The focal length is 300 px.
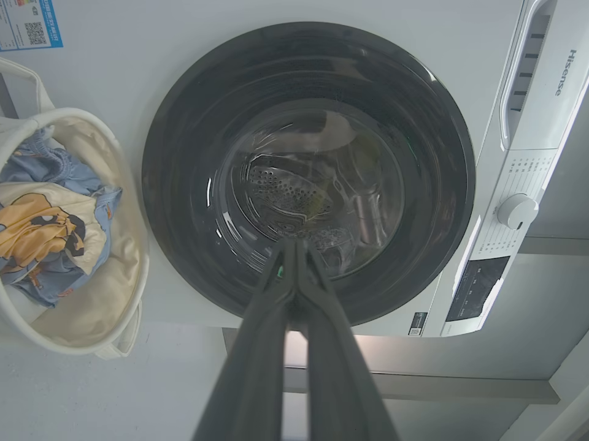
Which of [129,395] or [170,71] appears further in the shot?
[129,395]

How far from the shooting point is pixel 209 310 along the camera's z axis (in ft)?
2.079

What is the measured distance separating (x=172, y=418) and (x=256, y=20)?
4.430 ft

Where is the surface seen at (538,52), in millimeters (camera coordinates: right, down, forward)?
(319, -220, 372)

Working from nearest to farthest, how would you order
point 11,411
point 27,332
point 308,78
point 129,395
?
point 27,332, point 308,78, point 11,411, point 129,395

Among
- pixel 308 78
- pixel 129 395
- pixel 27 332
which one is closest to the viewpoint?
pixel 27 332

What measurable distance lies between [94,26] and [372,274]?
1.770 ft

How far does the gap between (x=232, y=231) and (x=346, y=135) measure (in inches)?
10.11

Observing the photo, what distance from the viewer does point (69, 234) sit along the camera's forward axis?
359 mm

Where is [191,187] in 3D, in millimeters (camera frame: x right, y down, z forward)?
(-155, -49, 459)

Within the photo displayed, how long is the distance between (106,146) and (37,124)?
5.38 inches

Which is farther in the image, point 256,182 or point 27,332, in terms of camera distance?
point 256,182

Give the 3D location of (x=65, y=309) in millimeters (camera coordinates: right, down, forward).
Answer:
(-336, 131, 448)

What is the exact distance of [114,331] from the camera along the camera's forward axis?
438mm

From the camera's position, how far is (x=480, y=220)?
1.597 feet

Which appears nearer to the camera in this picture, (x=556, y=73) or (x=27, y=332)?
(x=27, y=332)

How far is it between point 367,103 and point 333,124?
59 mm

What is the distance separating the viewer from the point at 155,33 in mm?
372

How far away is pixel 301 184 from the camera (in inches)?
20.81

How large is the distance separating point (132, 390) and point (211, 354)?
2.390 ft

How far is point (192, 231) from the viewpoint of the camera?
0.488 m

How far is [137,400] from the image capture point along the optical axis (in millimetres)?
910

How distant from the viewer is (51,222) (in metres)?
0.354
